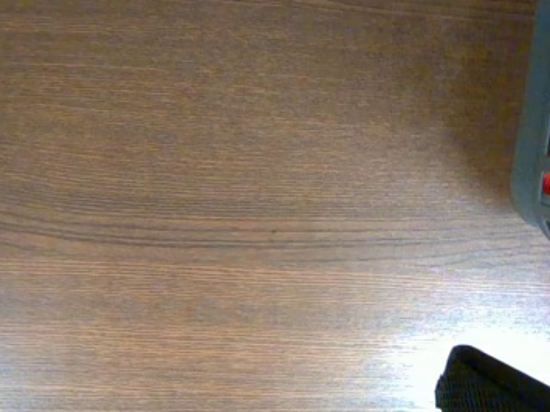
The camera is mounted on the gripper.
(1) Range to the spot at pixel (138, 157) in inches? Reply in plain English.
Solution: Roughly 12.9 in from the viewpoint.
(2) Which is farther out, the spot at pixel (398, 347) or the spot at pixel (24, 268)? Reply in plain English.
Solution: The farther one is the spot at pixel (398, 347).
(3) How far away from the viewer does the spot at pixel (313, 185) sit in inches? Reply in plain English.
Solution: 13.9 in from the camera.
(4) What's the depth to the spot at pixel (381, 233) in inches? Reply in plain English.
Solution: Approximately 14.5 in.
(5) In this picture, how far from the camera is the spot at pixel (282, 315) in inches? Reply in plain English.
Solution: 14.3 in or so.
